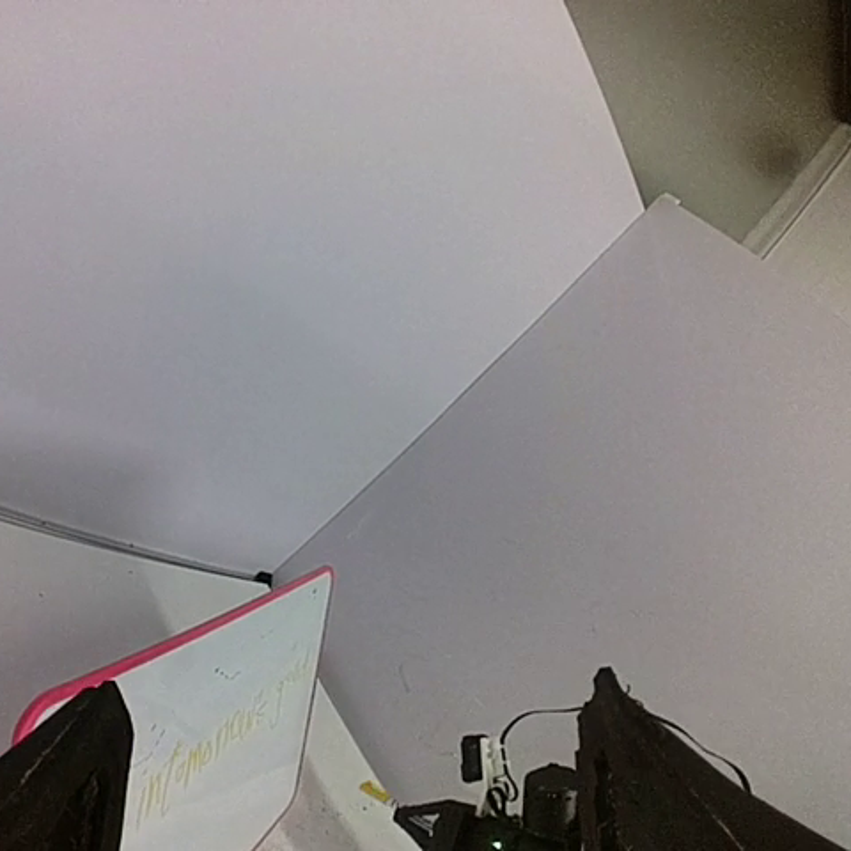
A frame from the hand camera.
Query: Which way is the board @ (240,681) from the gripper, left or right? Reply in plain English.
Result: From the hand's current position, the board @ (240,681) is to the left.
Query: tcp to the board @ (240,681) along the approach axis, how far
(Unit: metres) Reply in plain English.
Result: The remaining forward travel before the fingers are even with the board @ (240,681) is 0.226 m.
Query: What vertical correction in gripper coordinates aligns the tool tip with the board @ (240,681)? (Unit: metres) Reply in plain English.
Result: The TCP, moving up or down in the end effector's frame to center on the board @ (240,681), needs to go 0.270 m down.
